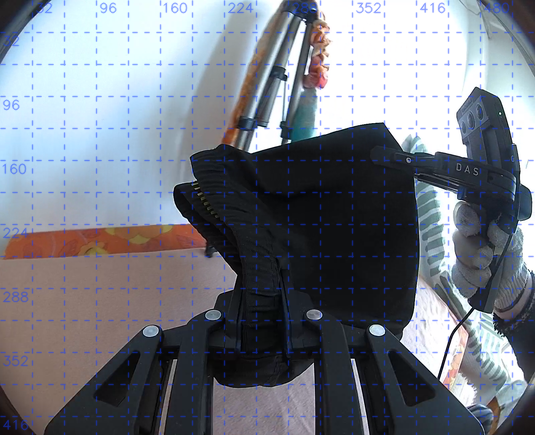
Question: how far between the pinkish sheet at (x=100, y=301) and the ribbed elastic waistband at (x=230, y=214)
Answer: 28.0 centimeters.

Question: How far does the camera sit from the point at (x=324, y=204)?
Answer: 18.5 centimeters.

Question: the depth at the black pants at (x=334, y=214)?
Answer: 18.5 centimeters.

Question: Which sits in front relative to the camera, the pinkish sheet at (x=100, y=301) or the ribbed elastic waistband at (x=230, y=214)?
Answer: The ribbed elastic waistband.

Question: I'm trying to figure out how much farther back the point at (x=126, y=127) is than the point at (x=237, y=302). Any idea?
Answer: 18.3 centimeters.

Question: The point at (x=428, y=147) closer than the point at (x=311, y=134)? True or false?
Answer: False.

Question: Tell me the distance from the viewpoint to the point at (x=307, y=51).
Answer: 23.0 centimeters.

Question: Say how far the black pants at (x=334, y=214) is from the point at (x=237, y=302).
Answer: 13.2 centimeters.

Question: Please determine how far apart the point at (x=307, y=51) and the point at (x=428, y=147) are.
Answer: 67.7 centimeters.

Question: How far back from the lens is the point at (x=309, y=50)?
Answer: 22.9 centimeters.

